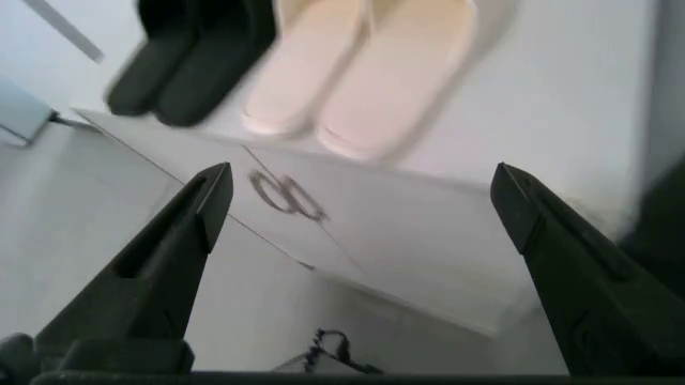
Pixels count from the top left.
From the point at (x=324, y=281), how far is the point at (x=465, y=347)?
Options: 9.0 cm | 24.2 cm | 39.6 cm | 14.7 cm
39.6 cm

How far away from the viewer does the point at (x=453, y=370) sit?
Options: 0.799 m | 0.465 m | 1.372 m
0.799 m

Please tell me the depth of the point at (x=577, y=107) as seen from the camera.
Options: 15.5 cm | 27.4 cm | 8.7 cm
27.4 cm

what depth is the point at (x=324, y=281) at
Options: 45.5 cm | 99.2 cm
99.2 cm

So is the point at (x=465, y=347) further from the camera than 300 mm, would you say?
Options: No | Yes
Yes

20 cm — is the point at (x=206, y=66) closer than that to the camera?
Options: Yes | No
No

